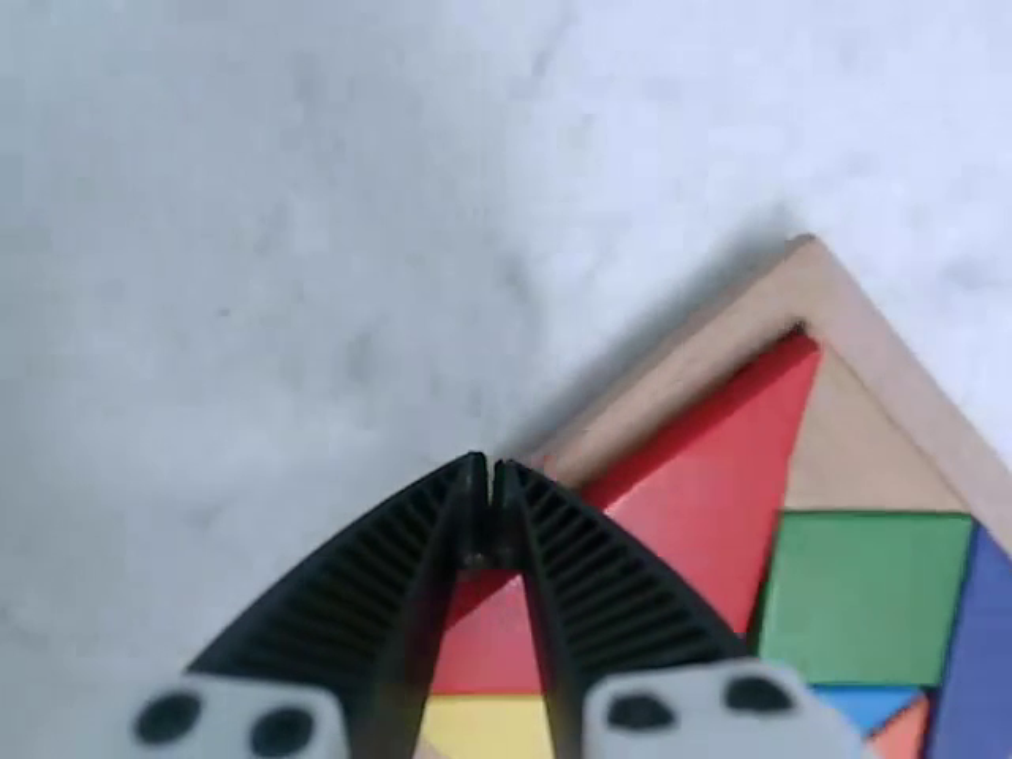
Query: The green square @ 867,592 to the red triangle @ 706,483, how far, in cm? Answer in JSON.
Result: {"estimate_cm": 4.0}
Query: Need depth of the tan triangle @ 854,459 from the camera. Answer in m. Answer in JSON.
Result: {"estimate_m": 0.129}
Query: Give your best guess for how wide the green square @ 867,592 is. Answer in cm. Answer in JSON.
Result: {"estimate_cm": 3.8}
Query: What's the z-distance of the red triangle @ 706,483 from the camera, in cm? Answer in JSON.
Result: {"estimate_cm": 12.7}
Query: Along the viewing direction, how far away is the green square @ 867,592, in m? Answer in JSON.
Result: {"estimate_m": 0.136}
